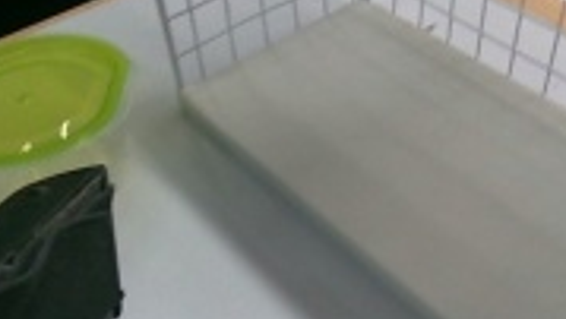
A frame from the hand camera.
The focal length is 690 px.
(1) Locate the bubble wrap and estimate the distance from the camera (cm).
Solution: The camera can't see the bubble wrap from here.
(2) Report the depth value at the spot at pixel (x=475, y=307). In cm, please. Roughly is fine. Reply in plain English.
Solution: The spot at pixel (x=475, y=307) sits 29 centimetres from the camera.
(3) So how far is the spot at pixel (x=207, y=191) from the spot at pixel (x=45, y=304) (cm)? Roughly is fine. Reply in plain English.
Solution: From the spot at pixel (x=207, y=191) to the spot at pixel (x=45, y=304) it is 30 centimetres.
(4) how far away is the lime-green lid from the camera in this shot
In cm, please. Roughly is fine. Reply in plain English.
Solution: The estimated depth of the lime-green lid from the camera is 37 centimetres.
